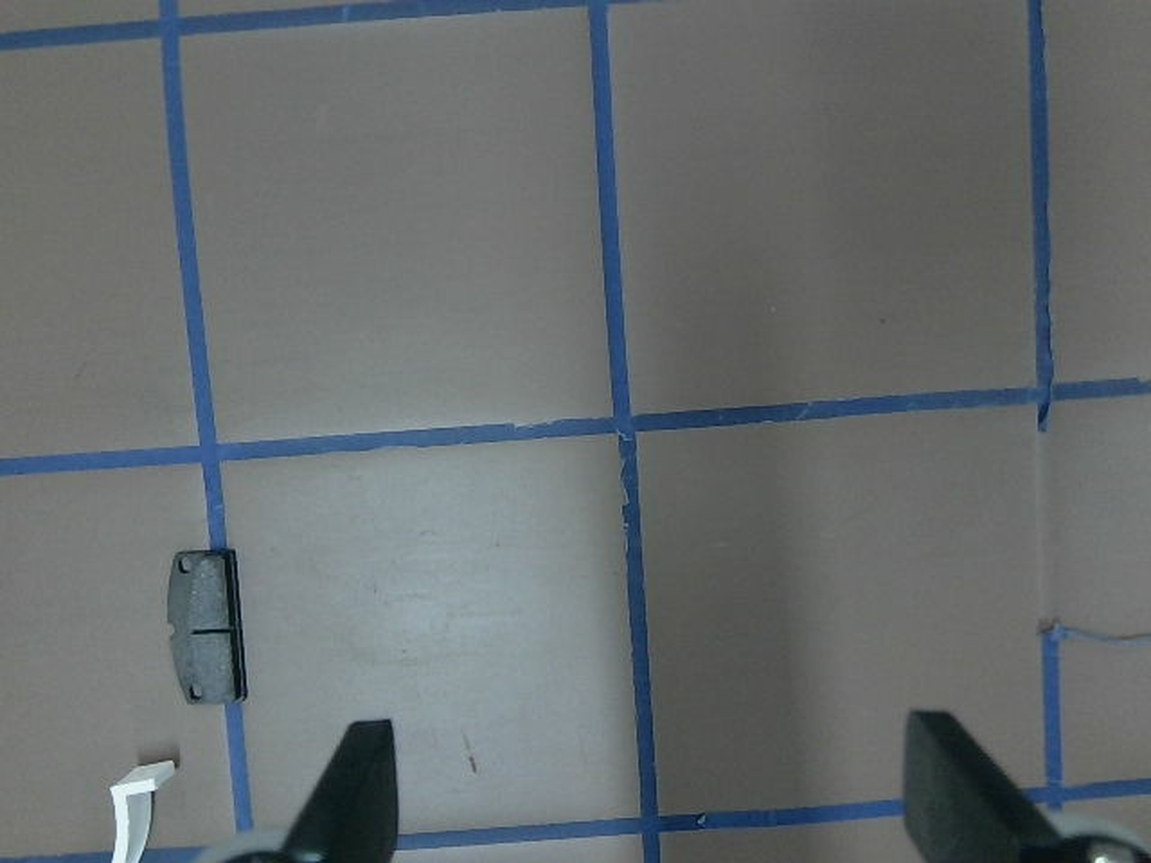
The black block less wide than 7.5 cm?
yes
How far is the black block from me, looking through this camera (cm)? No need to be exact.
It's about 48 cm away.
The black block, length end to end (cm)? No need to be exact.
9 cm.
